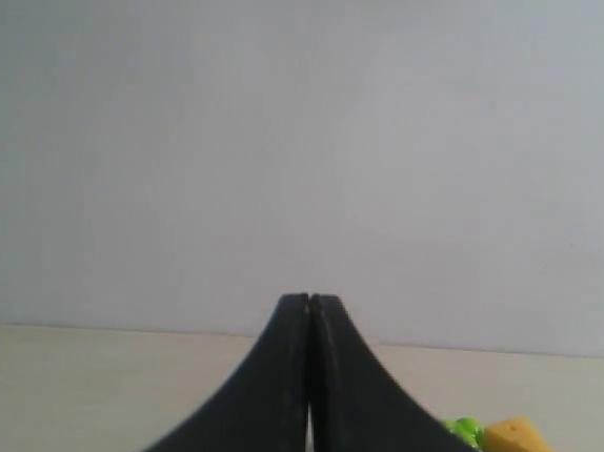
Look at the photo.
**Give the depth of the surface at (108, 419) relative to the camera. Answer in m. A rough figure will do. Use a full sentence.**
Measured from the camera, the surface at (108, 419) is 0.54 m away.

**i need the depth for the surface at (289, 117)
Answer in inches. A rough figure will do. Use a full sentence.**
The camera sees the surface at (289, 117) at a depth of 24 in.

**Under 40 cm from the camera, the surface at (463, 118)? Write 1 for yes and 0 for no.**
0

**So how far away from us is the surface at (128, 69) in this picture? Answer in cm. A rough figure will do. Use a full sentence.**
The camera is separated from the surface at (128, 69) by 59 cm.

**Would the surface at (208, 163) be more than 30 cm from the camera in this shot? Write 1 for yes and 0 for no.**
1

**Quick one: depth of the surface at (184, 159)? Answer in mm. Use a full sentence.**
Relative to the camera, the surface at (184, 159) sits at a depth of 635 mm.

